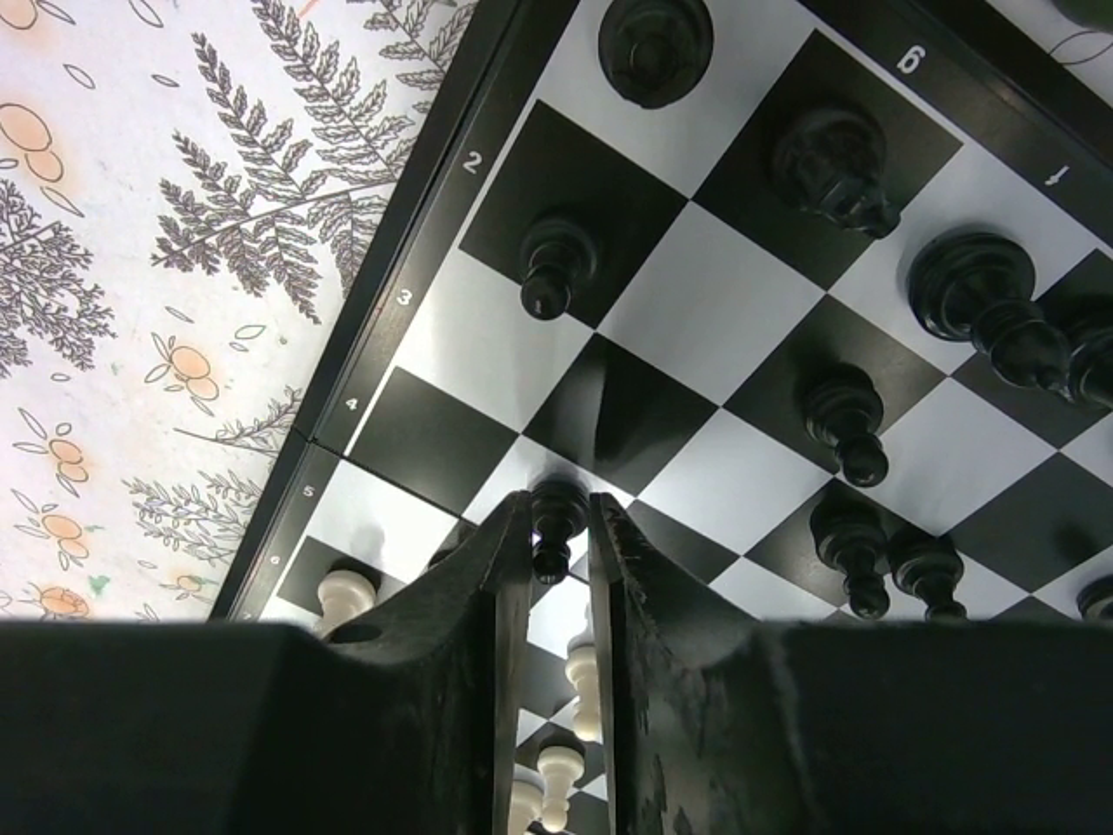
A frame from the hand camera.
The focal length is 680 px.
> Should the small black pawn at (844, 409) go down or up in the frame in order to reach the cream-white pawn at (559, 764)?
Down.
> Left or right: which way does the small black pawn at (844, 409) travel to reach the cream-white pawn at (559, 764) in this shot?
Left.
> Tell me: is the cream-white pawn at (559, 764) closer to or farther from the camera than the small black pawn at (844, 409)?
Farther.
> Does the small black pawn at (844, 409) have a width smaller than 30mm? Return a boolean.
True
